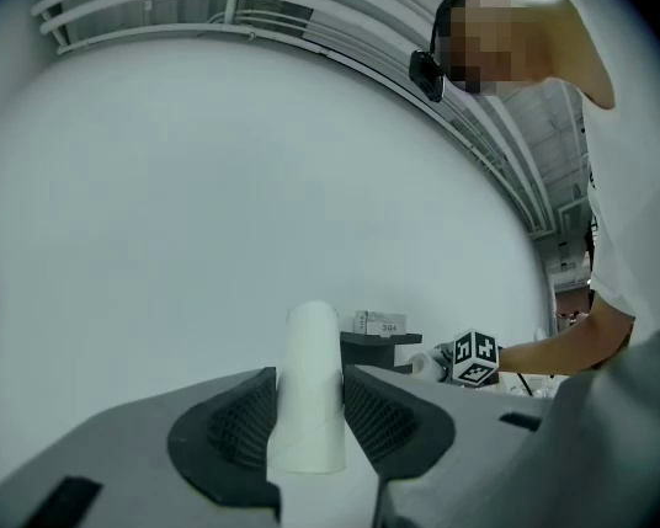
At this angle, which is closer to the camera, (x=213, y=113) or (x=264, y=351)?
(x=264, y=351)

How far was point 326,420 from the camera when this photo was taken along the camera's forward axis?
0.090 metres

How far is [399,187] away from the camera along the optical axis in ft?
2.199

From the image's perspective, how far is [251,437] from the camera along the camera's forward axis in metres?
0.066

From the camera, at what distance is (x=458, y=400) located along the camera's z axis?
58 mm

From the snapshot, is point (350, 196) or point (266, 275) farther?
point (350, 196)

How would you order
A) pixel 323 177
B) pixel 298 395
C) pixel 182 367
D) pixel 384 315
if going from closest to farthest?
pixel 298 395
pixel 182 367
pixel 384 315
pixel 323 177

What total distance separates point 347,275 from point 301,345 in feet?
1.145

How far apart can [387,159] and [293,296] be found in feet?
2.166

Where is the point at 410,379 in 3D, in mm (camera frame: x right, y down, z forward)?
(44, 60, 85)

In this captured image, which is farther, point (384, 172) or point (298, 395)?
point (384, 172)

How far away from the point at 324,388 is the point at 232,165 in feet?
1.641

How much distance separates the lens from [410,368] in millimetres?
381

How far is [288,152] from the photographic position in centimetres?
48.5

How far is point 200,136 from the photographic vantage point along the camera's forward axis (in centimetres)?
37.7

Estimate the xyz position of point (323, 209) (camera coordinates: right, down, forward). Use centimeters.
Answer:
(-1.6, -14.2, 47.8)

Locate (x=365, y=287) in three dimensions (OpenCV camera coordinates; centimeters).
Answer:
(9.0, 5.9, 47.2)

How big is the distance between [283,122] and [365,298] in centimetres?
59.9

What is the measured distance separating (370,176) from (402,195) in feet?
0.483

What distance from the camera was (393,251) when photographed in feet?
1.820

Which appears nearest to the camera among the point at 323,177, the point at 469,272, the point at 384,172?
the point at 323,177

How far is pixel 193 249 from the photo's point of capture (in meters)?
0.313

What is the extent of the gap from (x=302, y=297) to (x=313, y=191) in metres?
0.283
